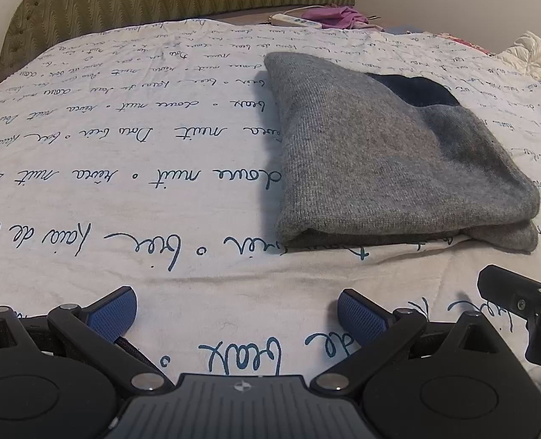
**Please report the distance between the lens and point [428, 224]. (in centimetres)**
It's about 16.5 cm away.

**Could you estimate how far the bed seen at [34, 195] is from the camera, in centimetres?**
19.3 cm or so.

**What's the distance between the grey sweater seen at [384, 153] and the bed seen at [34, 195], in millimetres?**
It's about 263 mm.

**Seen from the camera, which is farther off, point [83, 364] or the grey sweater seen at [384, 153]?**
The grey sweater seen at [384, 153] is the more distant one.

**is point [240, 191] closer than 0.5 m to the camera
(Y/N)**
Y

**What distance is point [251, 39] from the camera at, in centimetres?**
Point [251, 39] sits about 53.5 cm away.

